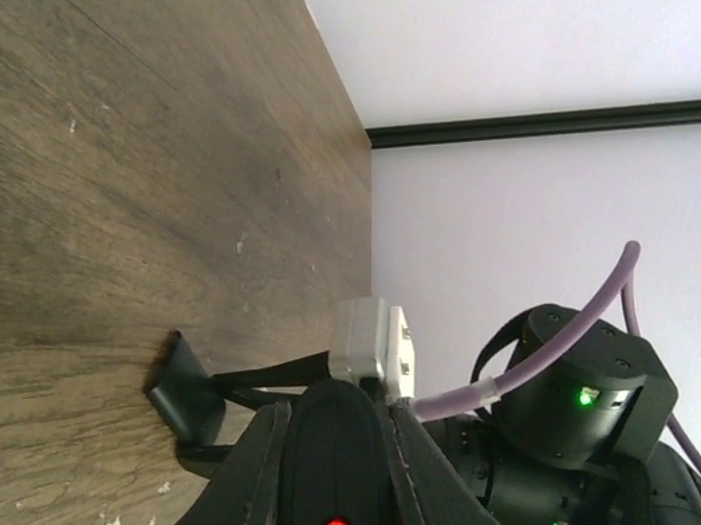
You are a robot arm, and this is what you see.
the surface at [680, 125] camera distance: 84.6 cm
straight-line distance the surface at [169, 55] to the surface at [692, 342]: 80.9 cm
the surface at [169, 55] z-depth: 27.7 cm
